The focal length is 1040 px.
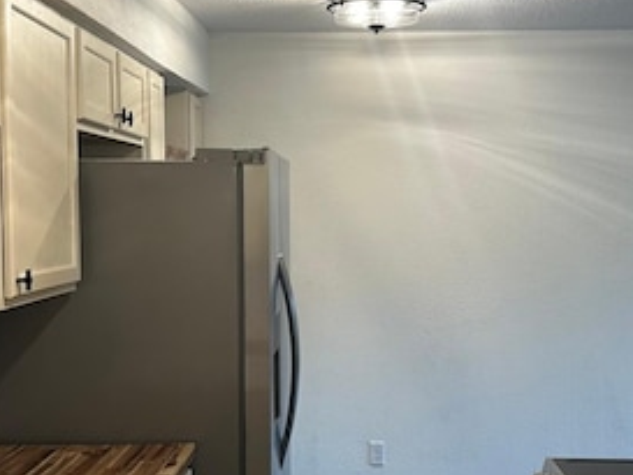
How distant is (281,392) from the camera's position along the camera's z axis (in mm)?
3223

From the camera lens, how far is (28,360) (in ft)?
9.72

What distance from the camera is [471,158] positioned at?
15.8ft

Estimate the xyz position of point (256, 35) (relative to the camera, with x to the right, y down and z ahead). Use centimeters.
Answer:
(-28, -93, 487)

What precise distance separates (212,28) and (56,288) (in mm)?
2314

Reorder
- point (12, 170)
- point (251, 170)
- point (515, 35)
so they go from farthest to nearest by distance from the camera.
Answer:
point (515, 35), point (251, 170), point (12, 170)

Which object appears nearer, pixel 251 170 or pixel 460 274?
pixel 251 170

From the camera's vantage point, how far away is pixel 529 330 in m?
4.83

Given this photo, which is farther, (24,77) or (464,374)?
(464,374)

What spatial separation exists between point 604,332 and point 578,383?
0.87 ft

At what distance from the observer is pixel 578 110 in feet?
15.7

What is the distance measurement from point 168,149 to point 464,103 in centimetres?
138

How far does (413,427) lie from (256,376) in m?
2.10

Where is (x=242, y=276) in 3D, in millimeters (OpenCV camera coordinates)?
(-212, 115, 2970)

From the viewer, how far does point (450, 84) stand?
4.81m

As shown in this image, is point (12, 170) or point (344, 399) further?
point (344, 399)

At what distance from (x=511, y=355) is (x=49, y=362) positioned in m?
2.52

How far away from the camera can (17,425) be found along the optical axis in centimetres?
298

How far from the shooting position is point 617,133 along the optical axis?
15.7 ft

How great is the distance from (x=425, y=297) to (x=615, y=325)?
0.89 meters

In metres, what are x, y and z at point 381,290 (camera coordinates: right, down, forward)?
(0.30, 0.25, 4.86)

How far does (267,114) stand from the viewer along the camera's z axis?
488 centimetres

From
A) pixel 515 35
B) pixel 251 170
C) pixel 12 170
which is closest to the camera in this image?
pixel 12 170
